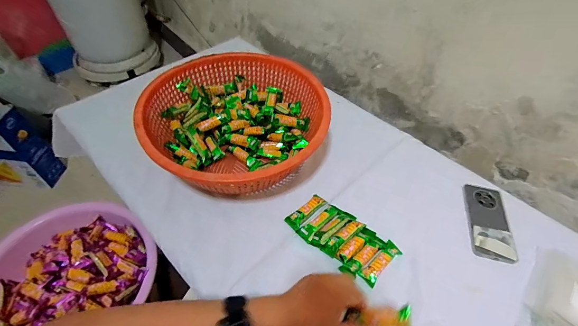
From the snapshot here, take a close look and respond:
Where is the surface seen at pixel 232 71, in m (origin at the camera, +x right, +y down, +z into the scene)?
(-0.137, -0.221, 0.717)

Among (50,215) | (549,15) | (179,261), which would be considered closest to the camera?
(179,261)

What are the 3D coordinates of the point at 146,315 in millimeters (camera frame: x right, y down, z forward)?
(-140, 150, 293)

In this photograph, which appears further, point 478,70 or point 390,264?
point 478,70

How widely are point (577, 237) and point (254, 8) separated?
1138 mm

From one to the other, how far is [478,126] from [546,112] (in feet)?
0.443

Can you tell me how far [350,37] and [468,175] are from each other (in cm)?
51.1

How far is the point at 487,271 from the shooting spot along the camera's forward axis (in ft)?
1.690

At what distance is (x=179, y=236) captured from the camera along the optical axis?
0.537m

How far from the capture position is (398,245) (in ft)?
1.789

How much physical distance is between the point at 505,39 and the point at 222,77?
0.628 metres

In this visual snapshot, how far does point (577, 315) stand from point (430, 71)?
22.56 inches

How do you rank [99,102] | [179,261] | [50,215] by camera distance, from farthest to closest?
1. [99,102]
2. [50,215]
3. [179,261]

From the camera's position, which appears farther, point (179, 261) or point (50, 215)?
point (50, 215)

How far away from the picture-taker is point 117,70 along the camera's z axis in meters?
1.481

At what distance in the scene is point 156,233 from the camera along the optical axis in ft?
1.802

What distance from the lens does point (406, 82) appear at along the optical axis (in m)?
0.838

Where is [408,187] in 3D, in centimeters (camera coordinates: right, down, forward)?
(25.2, 5.2, 62.9)

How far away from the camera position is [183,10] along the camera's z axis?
135.4cm

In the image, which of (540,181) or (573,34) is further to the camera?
(540,181)

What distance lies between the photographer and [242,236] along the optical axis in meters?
0.531

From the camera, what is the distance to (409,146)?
69.9 cm

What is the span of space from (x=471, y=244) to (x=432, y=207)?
0.092 metres
